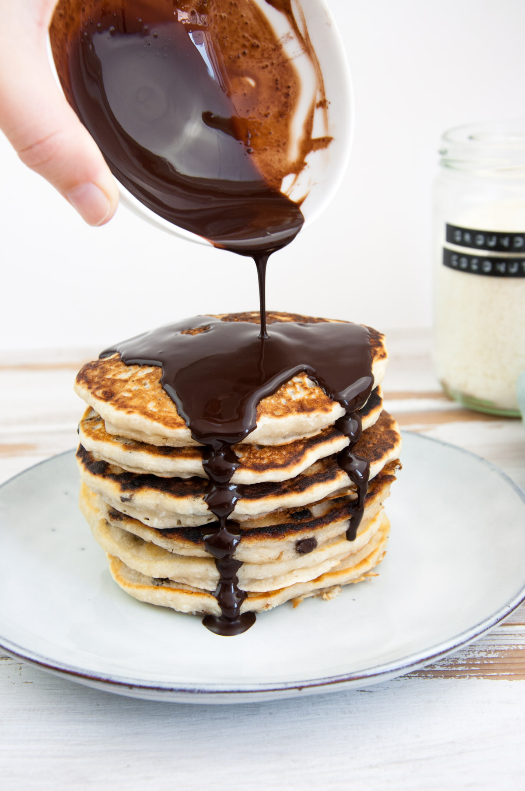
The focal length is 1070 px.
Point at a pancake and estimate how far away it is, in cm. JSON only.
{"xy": [252, 498], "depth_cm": 34.7}
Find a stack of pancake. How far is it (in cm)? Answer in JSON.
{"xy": [267, 479], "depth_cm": 34.3}
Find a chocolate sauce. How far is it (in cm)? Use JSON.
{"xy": [232, 401], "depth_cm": 34.7}
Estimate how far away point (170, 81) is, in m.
0.365
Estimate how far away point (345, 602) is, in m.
0.368
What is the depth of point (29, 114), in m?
0.316
